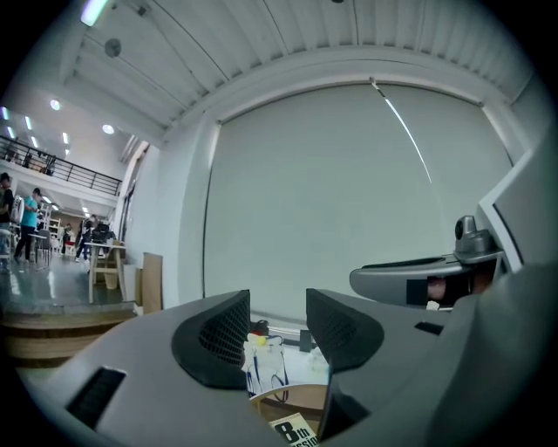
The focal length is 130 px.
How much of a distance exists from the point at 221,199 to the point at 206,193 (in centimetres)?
26.0

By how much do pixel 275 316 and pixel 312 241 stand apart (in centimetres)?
55.9

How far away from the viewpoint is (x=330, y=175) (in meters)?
0.784

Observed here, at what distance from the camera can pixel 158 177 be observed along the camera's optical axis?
1410mm

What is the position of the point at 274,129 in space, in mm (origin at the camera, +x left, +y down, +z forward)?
(24, -840, 1019)

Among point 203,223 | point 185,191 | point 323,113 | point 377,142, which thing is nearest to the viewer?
point 377,142

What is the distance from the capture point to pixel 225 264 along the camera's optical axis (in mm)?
1004

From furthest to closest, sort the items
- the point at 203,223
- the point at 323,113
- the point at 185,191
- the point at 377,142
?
the point at 203,223 > the point at 185,191 > the point at 323,113 > the point at 377,142

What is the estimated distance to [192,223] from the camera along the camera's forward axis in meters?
1.068

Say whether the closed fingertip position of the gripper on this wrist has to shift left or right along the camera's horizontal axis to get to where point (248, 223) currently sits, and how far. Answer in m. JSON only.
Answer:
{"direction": "left", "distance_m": 0.224}

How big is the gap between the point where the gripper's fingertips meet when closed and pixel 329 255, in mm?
689

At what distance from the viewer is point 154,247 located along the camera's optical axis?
1142 mm

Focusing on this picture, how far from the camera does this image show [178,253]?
0.921m

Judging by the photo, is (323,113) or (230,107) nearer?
(323,113)

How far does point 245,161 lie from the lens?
108.1 centimetres

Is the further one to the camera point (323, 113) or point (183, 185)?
point (183, 185)

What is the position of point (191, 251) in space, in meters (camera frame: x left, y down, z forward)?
(0.751, 0.231, 1.033)

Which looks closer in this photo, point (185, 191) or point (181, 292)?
point (181, 292)

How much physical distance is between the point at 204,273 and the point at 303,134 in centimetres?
145.7

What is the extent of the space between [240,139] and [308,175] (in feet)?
2.764

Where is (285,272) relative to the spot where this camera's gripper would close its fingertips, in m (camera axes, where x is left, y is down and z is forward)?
(-0.047, 0.251, 0.697)

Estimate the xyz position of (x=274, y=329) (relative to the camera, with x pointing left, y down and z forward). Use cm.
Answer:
(2.1, 82.0, 87.5)

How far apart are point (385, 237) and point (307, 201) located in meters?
0.510

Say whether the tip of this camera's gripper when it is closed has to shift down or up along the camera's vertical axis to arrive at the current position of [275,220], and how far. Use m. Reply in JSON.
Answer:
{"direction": "up", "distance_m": 0.082}

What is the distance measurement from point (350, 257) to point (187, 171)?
1.482 m

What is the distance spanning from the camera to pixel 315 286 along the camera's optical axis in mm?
719

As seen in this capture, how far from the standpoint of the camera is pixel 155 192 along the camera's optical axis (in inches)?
53.22
